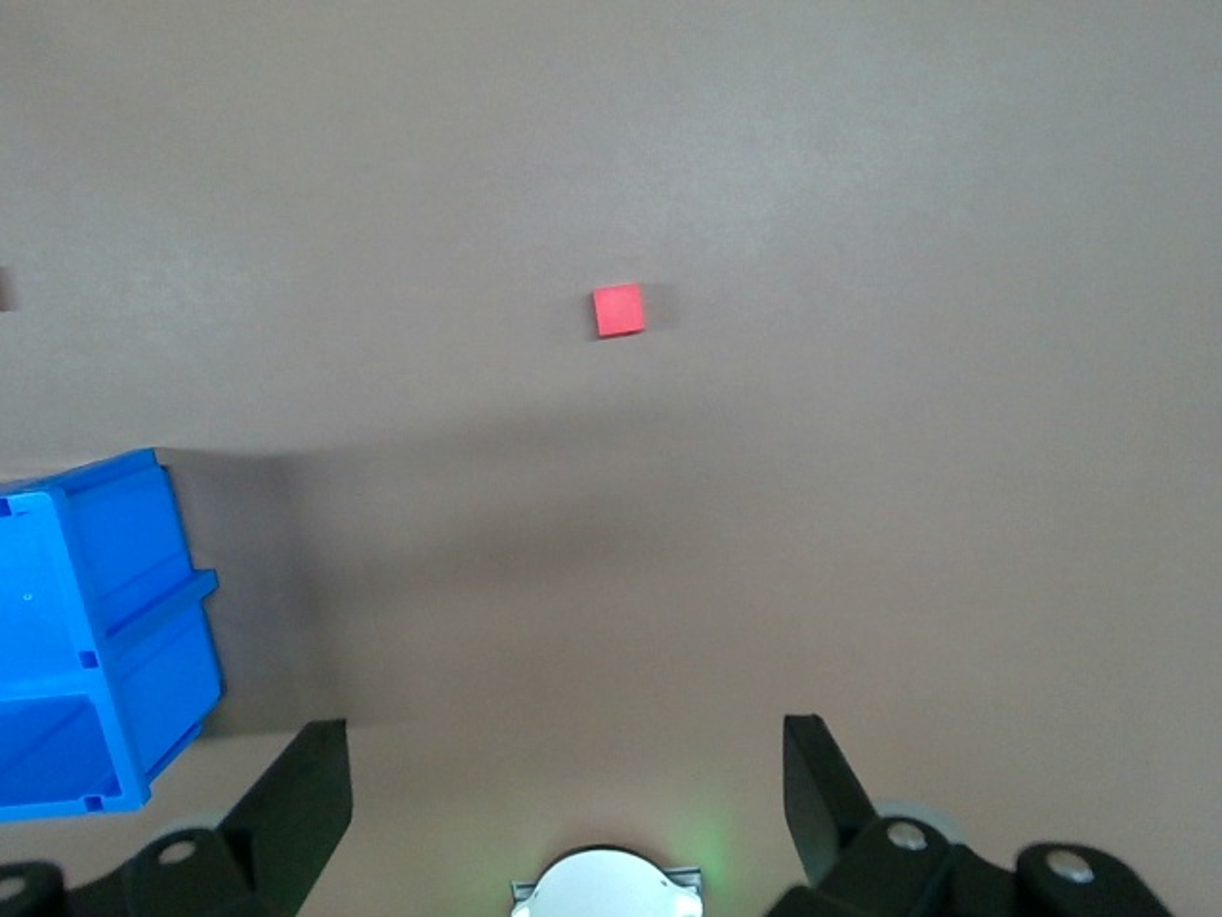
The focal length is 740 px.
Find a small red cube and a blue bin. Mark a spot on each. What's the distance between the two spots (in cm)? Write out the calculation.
Small red cube: at (617, 304), depth ≈ 55.9 cm
Blue bin: at (107, 658), depth ≈ 51.9 cm
Gap in the image plane ≈ 44.4 cm
Depth gap = 55.9 - 51.9 = 4.0 cm
Total distance = √(gap in the image plane² + depth gap²) = √(44.4² + 4.0²) = 44.6 cm
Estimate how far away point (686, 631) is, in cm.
65.3
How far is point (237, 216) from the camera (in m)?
0.586
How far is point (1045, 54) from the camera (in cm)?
53.7
